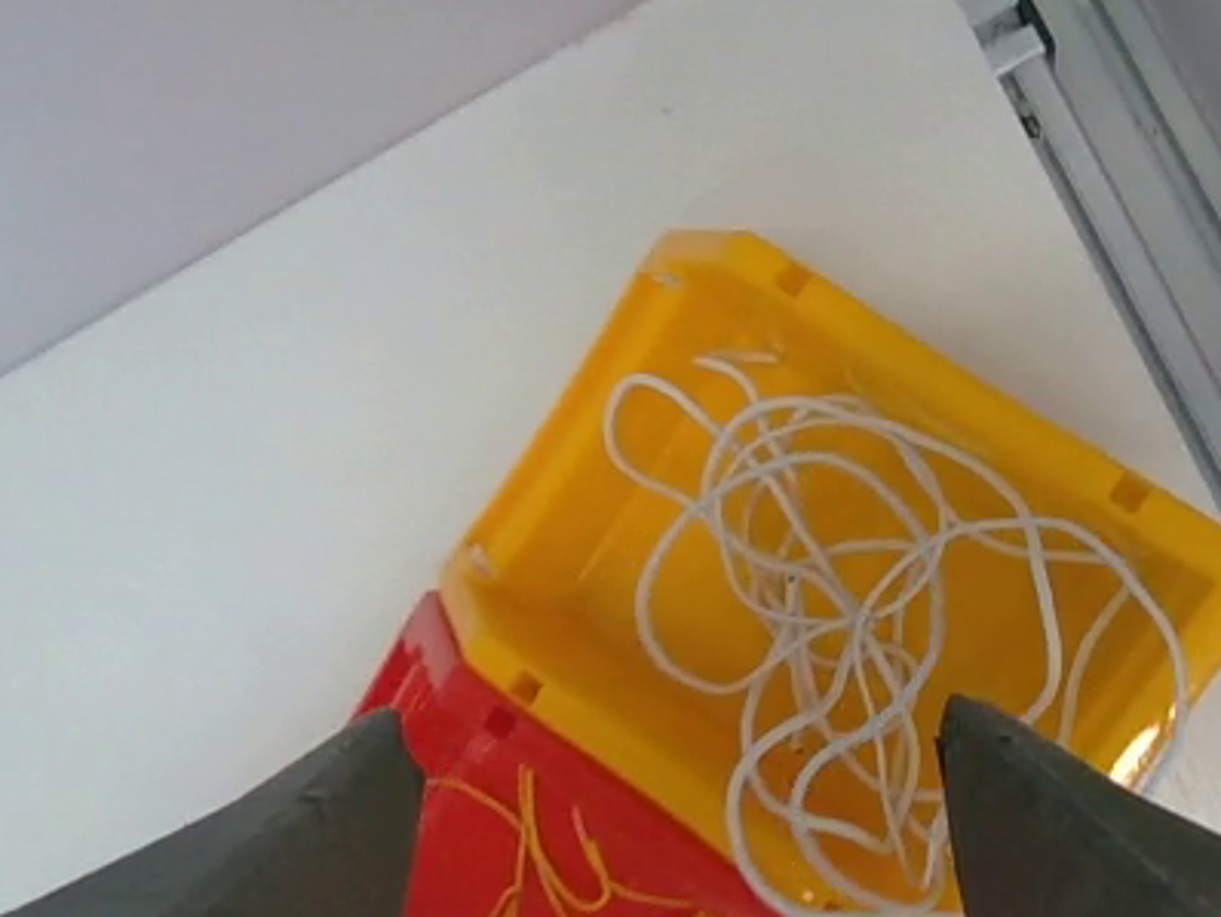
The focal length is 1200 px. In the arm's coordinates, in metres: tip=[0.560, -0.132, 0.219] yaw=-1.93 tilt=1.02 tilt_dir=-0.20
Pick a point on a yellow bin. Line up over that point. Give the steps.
Yellow bin: pixel (538, 584)
Spot straight below the gripper: (855, 724)
Error right in the image ≈ -0.088 m
Error up in the image ≈ 0.040 m
Image right, in the arm's axes = (cos(yaw), sin(yaw)) = (cos(-1.93), sin(-1.93)) = (-0.352, -0.936)
Image up, in the arm's axes = (-sin(yaw), cos(yaw)) = (0.936, -0.352)
Move = error right × image right + error up × image up = -0.088 × (-0.352, -0.936) + 0.040 × (0.936, -0.352) = (0.068, 0.068) m
New position = tip + move = (0.560, -0.132) + (0.068, 0.068) = (0.628, -0.064) m
Distance to move = √(0.068² + 0.068²) = 0.096 m
Lined up before the move (within 0.02 m)? 0.096 ≥ 0.02, so no
